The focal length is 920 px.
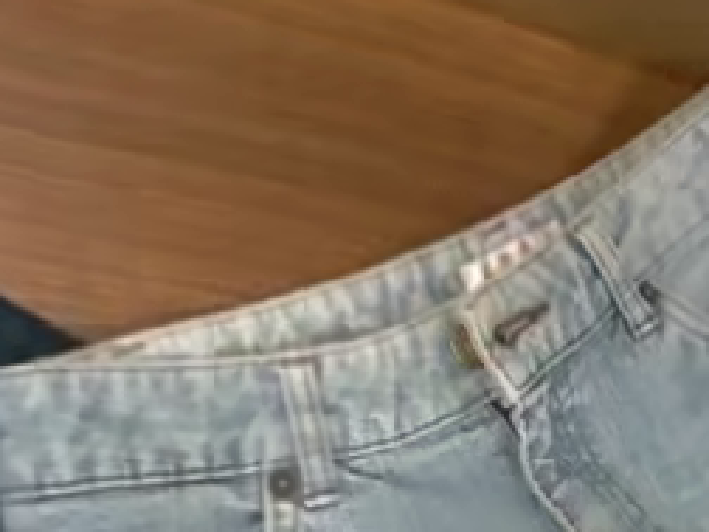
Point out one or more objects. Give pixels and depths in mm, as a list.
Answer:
- waistband (479, 336): 348 mm

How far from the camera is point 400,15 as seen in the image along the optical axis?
1.247 feet

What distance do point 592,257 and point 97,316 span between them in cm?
19.3

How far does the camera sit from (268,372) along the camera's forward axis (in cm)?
32.4

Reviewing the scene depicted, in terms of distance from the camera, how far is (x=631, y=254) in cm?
37.3

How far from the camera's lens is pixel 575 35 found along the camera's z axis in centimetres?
39.7

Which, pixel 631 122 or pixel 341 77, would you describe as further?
pixel 631 122

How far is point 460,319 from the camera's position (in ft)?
1.145

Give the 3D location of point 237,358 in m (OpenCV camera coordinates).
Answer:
(-0.041, 0.033, 0.323)

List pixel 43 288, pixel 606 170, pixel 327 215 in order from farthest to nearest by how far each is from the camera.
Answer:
1. pixel 606 170
2. pixel 327 215
3. pixel 43 288

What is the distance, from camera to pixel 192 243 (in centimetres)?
33.1

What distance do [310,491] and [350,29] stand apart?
182 millimetres

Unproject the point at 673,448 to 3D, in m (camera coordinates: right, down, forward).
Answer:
(0.128, 0.073, 0.355)

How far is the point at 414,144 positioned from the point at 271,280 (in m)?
0.082

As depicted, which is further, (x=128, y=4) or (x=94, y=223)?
(x=128, y=4)

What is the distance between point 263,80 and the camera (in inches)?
14.01

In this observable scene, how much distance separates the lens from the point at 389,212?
13.95 inches

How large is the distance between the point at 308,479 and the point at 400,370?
0.176 feet
